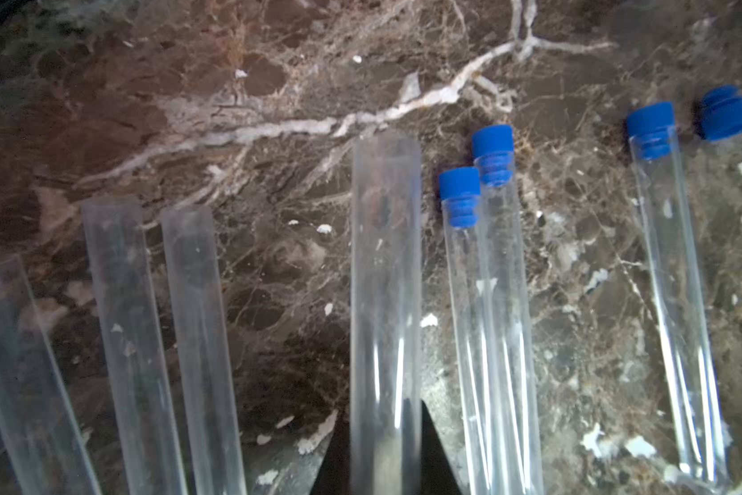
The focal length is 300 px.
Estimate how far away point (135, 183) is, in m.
0.109
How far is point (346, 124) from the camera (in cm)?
12.2
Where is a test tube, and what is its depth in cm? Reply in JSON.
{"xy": [41, 469], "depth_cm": 9.9}
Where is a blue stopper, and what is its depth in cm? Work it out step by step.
Pixel: (650, 121)
Edges: (646, 106), (659, 157)
Span in pixels = √((659 − 646)² + (157 − 106)²) = 53 px
Real span ≈ 2.1 cm
Depth = focal length × real span / span in pixels = 300 × 2.1 / 53 = 11.9 cm
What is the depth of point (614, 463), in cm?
13.2
